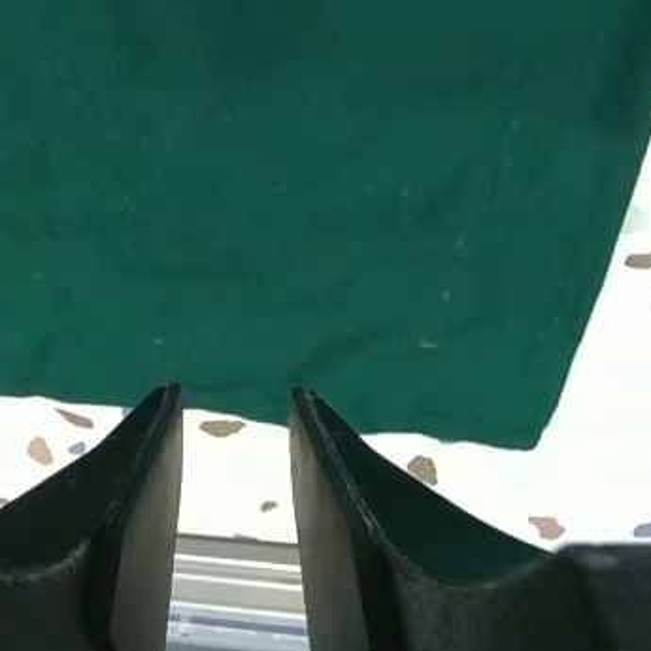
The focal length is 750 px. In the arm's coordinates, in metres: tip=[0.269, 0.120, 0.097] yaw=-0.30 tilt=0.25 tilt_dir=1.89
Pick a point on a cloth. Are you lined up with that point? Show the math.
Cloth: pixel (246, 123)
Going straight down, the gripper lands at: (281, 190)
Error right in the picture ≈ -0.011 m
Error up in the picture ≈ 0.021 m
Picture right, in the arm's axes = (cos(yaw), sin(yaw)) = (cos(-0.30), sin(-0.30)) = (0.955, -0.296)
Picture up, in the arm's axes = (-sin(yaw), cos(yaw)) = (0.296, 0.955)
Move = error right × picture right + error up × picture up = -0.011 × (0.955, -0.296) + 0.021 × (0.296, 0.955) = (-0.004, 0.023) m
Goal = tip + move = (0.269, 0.120) + (-0.004, 0.023) = (0.265, 0.143) m
Length of the move = √((-0.004)² + 0.023²) = 0.023 m
Lined up (within 0.02 m)? 0.023 ≥ 0.02, so no
